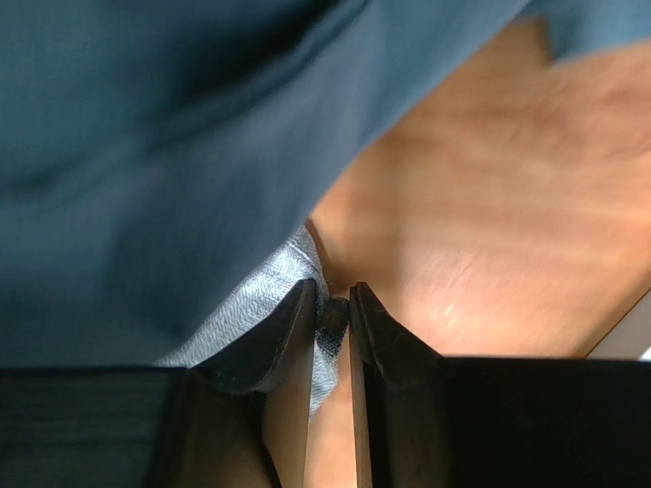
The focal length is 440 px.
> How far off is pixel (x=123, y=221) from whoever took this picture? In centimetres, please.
That's 15.6 cm.
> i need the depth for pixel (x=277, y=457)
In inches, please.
Roughly 2.6 in from the viewpoint.
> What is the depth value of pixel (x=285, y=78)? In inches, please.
Estimated at 5.4 in.
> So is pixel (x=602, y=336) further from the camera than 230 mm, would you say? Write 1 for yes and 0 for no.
0
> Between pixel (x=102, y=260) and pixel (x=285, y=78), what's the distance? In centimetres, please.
About 9.3 cm, straight-line.
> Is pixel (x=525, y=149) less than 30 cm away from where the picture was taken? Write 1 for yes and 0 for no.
1
